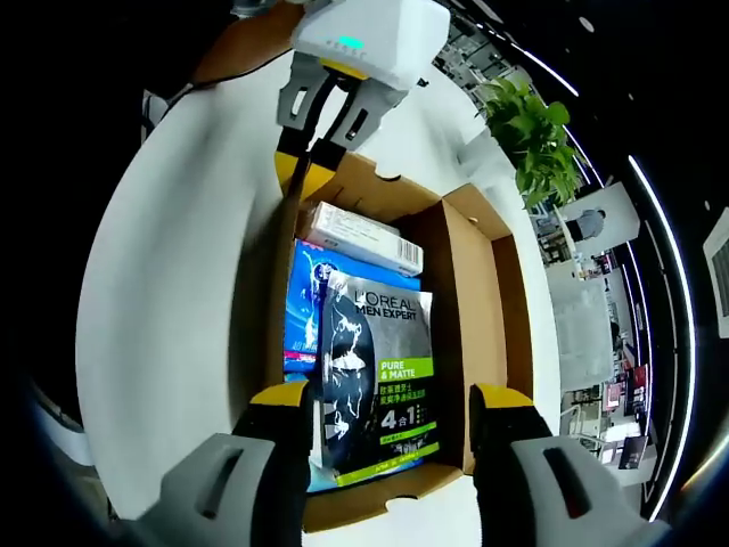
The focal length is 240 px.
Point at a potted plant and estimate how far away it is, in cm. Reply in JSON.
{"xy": [530, 143], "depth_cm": 40.9}
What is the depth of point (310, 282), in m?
0.171
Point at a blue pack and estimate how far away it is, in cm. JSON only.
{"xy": [305, 313], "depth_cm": 16.2}
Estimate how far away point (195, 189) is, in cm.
17.8
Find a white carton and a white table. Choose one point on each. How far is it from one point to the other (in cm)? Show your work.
White carton: at (365, 238), depth ≈ 20.7 cm
White table: at (182, 285), depth ≈ 15.5 cm
Gap in the image plane ≈ 16.3 cm
Depth gap = 20.7 - 15.5 = 5.2 cm
Distance = √(gap in the image plane² + depth gap²) = √(16.3² + 5.2²) = 17.1 cm
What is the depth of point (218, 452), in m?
0.044
